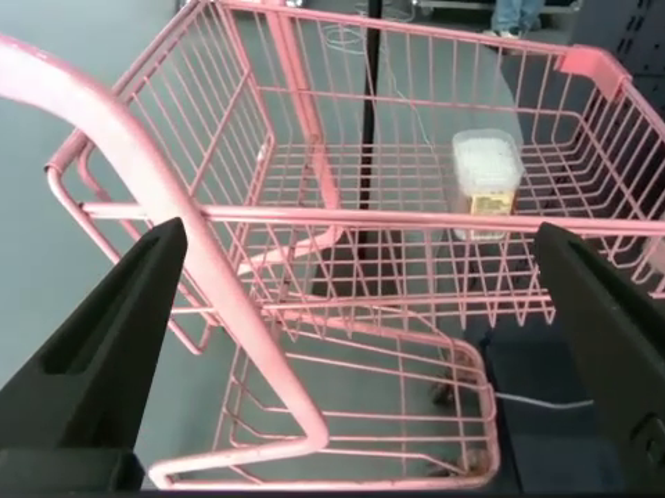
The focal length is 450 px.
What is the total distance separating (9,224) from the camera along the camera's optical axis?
1.234 m

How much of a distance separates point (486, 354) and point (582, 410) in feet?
0.609

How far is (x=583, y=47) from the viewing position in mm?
508

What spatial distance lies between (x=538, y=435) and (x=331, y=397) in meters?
0.374

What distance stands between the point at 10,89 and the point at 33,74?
0.049 feet

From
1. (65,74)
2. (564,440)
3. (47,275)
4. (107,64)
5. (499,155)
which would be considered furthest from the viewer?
(107,64)

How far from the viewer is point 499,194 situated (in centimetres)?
42.8

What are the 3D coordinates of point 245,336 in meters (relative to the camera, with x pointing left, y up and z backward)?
(0.067, -0.070, -0.362)

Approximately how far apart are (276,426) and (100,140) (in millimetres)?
707

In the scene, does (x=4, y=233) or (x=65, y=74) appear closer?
(x=65, y=74)

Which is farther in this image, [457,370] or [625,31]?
[457,370]

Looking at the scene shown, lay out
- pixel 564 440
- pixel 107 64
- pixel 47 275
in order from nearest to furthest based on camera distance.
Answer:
pixel 564 440 < pixel 47 275 < pixel 107 64

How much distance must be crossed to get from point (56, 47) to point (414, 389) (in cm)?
205.7

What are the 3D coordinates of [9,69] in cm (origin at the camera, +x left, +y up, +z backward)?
(14.8, 8.2, -21.2)

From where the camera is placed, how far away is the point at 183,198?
10.48 inches

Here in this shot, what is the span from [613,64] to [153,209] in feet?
1.573

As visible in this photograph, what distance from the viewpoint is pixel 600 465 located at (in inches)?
30.21

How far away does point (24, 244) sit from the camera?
3.906 feet

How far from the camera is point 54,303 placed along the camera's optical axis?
108.3 cm

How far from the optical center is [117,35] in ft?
6.767

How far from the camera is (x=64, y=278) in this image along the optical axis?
1129 mm

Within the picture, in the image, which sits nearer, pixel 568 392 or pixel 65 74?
pixel 65 74

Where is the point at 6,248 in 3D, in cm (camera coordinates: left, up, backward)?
(83.9, 0.1, -118.0)
